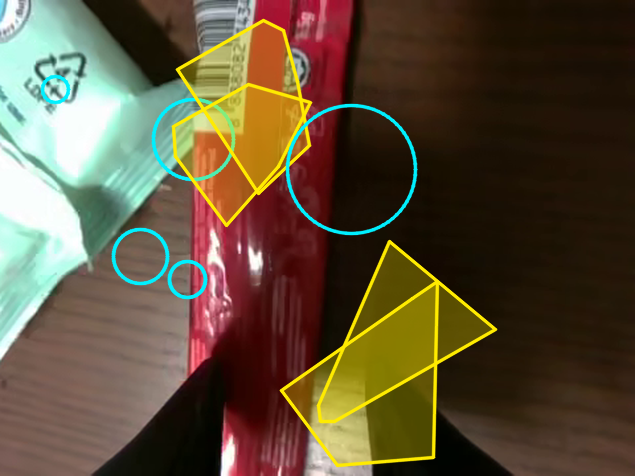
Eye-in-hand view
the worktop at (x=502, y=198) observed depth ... 9 centimetres
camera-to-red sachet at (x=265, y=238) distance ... 9 centimetres
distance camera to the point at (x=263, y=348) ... 9 centimetres
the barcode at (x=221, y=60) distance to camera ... 8 centimetres
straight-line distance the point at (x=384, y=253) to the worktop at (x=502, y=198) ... 3 centimetres
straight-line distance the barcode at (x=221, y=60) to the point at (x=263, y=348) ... 6 centimetres
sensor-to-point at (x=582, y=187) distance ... 9 centimetres
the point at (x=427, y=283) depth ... 10 centimetres
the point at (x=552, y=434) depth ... 10 centimetres
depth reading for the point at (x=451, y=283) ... 10 centimetres
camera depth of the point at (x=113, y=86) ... 8 centimetres
